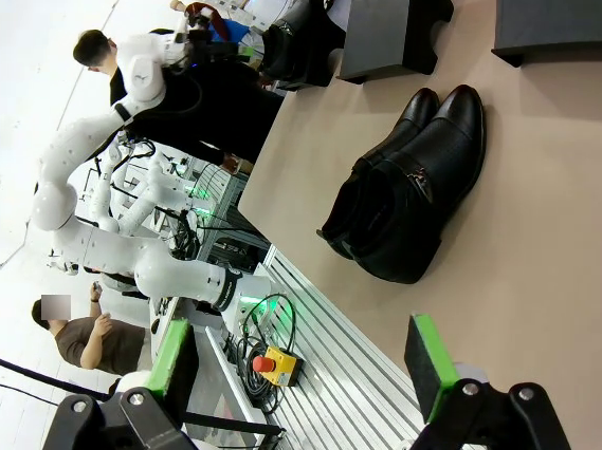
Would you say pixel (439, 276) lies more than 58 cm from where the camera is? Return a boolean.
false
Would you say pixel (518, 167) lies more than 78 cm from where the camera is? Return a boolean.
false
Would you say pixel (458, 108) lies more than 20 cm from where the camera is? Return a boolean.
true
Would you say pixel (224, 289) lies more than 200 cm from where the camera is? Return a boolean.
false
